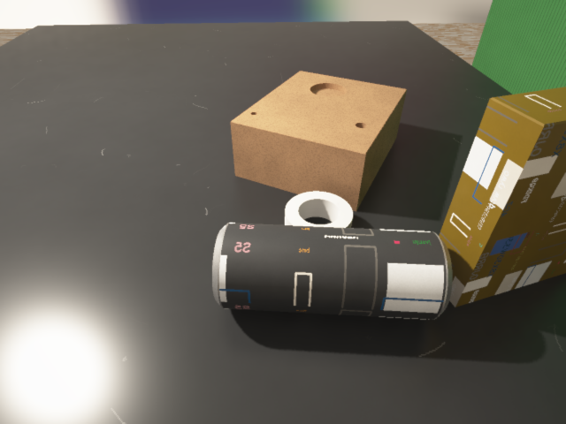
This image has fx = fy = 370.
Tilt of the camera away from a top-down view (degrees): 51
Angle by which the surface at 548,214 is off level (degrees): 90
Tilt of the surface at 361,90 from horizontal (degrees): 0
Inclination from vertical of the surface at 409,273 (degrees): 48
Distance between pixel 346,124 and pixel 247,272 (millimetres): 174
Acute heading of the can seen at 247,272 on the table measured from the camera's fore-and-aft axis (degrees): 87
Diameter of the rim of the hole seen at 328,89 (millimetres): 38
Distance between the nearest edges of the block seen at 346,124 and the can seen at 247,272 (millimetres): 65
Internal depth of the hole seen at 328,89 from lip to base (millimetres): 6
